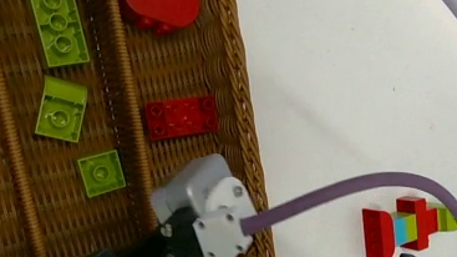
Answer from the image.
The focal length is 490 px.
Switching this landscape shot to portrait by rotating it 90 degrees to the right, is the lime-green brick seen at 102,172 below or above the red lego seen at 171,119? above
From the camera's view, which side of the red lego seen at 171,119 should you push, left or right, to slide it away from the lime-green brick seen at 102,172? left
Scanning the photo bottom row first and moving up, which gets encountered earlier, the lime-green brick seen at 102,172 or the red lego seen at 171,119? the lime-green brick
